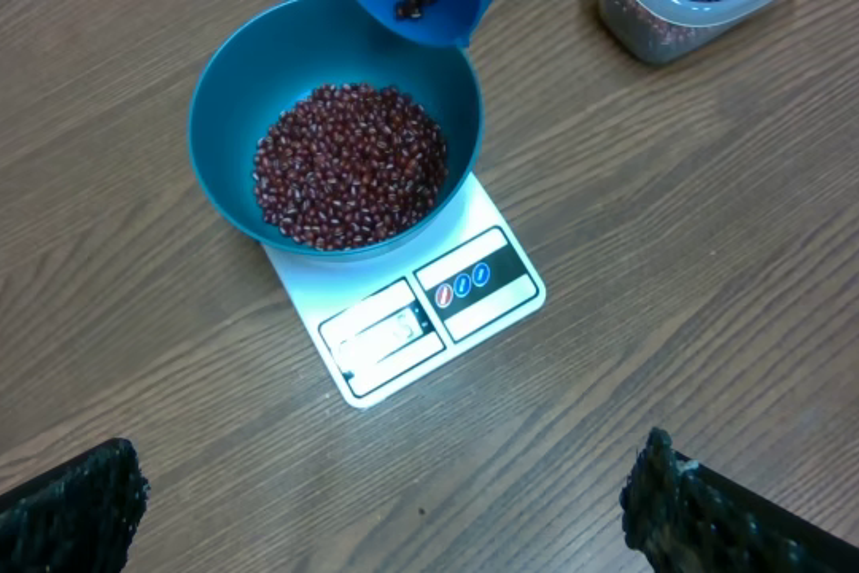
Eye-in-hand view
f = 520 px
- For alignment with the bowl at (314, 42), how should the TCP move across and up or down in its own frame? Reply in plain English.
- For a straight-on approach to the bowl at (314, 42), shift the end effector 5.3 centimeters to the left and 6.9 centimeters up.
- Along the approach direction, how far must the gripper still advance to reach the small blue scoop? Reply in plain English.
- In the pointing direction, the distance still to close between the jaws and the small blue scoop is 26.5 centimeters.
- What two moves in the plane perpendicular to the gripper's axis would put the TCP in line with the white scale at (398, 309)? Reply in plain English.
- The alignment correction needed for the white scale at (398, 309) in gripper coordinates is 0.2 centimeters to the right and 9.1 centimeters down.
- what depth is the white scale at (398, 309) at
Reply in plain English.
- The picture puts the white scale at a depth of 34.3 centimeters.
